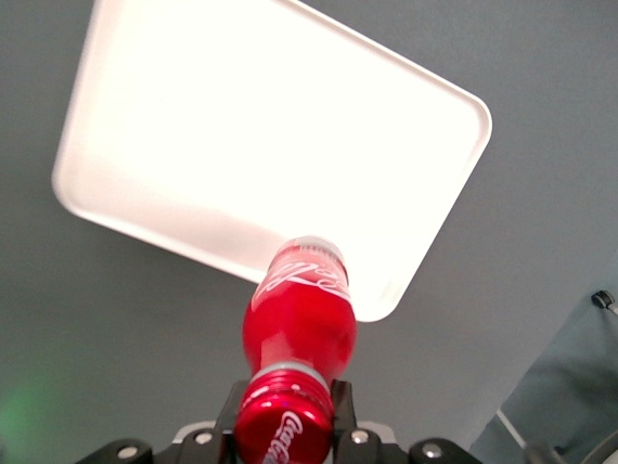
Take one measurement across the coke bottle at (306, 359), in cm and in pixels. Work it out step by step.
Real size: about 4.2 cm
Edges: (246, 355), (347, 363)
Size in the image = sqrt((347 - 246)^2 + (363 - 355)^2) = 101 px
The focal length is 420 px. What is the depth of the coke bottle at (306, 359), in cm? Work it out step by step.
Depth = focal length * real size / size in the image = 420 * 4.2 / 101 = 17.5 cm
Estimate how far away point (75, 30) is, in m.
0.346
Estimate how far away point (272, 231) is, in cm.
42.4
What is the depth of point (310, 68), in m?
0.374
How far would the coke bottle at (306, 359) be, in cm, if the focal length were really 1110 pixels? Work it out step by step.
Depth = focal length * real size / size in the image = 1110 * 4.2 / 101 = 46.2 cm
